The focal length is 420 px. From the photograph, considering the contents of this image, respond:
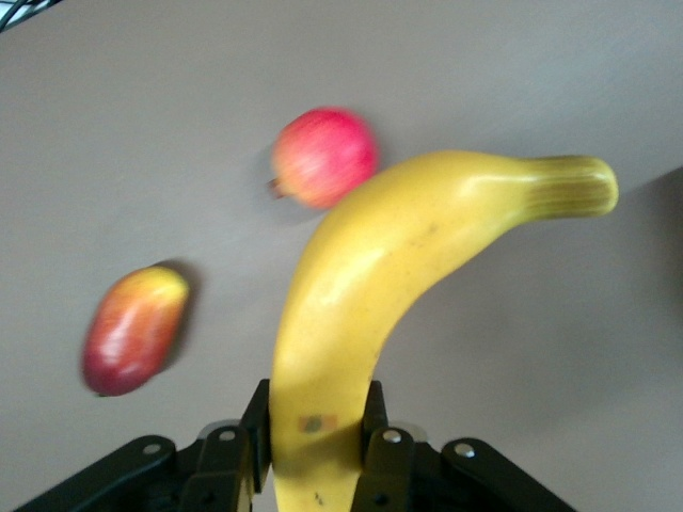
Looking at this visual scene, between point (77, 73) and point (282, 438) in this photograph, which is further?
point (77, 73)

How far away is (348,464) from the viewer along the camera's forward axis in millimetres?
127

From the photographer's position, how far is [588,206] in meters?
0.12

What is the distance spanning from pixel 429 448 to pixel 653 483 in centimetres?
42.6

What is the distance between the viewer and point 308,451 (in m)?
0.12

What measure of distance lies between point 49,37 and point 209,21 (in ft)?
0.45

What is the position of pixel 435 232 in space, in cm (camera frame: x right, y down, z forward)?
(2.6, -0.8, 11.7)

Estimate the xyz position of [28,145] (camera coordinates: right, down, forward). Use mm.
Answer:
(-278, -101, 360)

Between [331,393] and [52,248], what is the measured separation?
0.36m

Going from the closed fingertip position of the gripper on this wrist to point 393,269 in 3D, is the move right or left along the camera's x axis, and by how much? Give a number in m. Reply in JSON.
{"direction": "right", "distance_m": 0.024}

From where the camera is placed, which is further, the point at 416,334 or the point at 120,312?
the point at 416,334

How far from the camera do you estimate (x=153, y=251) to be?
37.2 cm

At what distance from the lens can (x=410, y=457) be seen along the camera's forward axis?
0.11m

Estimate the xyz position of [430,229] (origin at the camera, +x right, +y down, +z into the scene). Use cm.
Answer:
(2.4, -0.9, 11.7)

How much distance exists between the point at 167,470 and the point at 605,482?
1.478 ft

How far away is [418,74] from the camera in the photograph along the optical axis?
349 mm

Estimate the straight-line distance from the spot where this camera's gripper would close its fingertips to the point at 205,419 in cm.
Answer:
27.5

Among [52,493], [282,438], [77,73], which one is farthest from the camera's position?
[77,73]

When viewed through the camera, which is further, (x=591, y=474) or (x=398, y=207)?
(x=591, y=474)

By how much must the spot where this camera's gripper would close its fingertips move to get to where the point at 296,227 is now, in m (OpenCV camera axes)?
(-0.033, -0.091, 0.203)

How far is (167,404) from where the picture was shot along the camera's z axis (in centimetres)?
39.2

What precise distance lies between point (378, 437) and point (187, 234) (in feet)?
0.99

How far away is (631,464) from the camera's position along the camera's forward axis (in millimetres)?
397

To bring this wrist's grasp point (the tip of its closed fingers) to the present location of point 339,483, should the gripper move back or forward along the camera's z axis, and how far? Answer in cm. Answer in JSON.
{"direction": "back", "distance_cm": 3.7}

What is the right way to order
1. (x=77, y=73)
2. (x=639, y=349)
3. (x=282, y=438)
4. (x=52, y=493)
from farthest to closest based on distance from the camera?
1. (x=639, y=349)
2. (x=77, y=73)
3. (x=282, y=438)
4. (x=52, y=493)

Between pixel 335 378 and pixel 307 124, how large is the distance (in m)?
0.22

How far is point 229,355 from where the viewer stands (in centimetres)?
38.3
